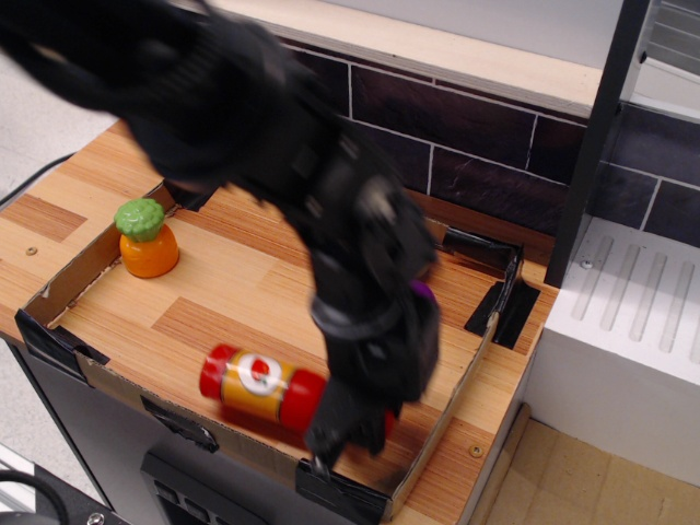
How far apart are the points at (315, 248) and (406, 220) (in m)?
0.040
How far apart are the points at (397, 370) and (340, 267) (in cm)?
6.0
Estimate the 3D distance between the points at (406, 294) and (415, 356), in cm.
2.6
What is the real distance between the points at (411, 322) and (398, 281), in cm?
2.4
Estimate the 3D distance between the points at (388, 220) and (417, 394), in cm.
9.7
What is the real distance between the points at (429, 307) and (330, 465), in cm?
8.7
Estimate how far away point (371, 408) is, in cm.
30.1
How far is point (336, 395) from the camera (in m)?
0.307
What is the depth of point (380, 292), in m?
0.272
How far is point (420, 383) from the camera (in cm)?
29.1
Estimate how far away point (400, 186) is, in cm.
23.7
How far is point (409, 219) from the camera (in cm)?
24.7
